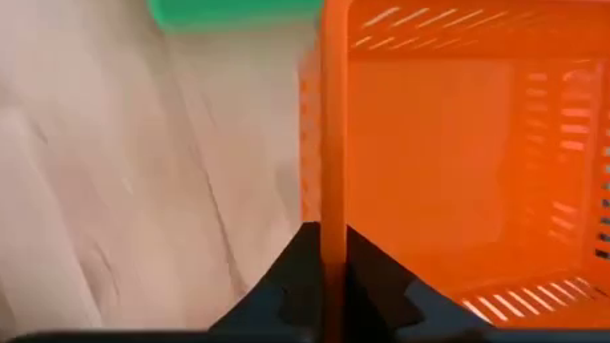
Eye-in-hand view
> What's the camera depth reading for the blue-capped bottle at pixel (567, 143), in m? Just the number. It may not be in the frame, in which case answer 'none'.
none
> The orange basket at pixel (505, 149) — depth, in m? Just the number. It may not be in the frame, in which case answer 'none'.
0.200
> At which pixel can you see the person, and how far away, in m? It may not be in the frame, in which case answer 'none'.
none
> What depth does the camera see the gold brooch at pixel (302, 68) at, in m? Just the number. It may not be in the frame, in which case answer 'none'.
none
